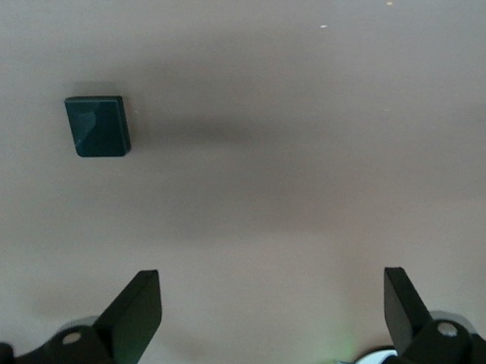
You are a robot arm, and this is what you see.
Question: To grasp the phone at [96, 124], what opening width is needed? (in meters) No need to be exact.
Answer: Best guess: 0.08 m.

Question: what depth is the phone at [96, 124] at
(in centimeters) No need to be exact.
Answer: 50 cm.

